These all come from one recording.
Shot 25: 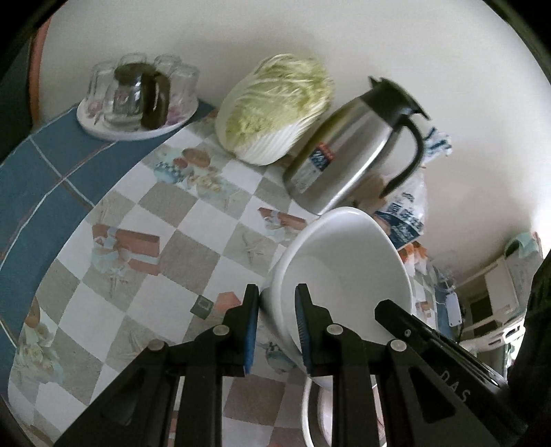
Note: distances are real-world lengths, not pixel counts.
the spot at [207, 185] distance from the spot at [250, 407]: 30.5 cm
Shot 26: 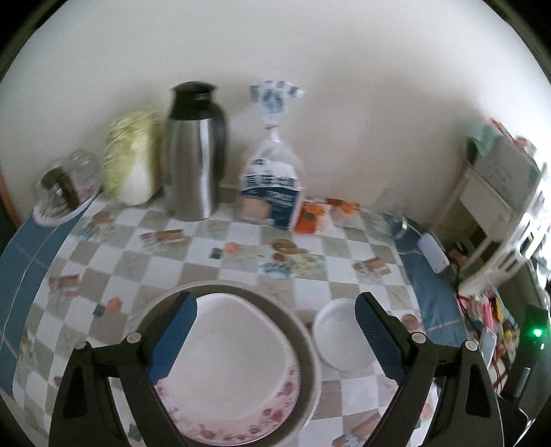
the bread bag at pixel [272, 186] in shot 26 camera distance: 38.1 cm
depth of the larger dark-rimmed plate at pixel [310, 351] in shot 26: 23.5 cm
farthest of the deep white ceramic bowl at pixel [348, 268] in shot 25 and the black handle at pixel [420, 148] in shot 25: The black handle
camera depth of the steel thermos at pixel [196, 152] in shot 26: 33.7 cm
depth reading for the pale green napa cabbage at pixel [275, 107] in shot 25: 25.5 cm
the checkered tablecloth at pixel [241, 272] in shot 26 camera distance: 36.2 cm
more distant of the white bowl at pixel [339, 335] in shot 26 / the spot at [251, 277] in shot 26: The spot at [251, 277] in shot 26
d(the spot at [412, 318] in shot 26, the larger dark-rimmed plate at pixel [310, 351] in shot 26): 26.9 cm
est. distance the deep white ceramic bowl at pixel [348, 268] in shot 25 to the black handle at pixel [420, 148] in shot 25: 22.9 cm
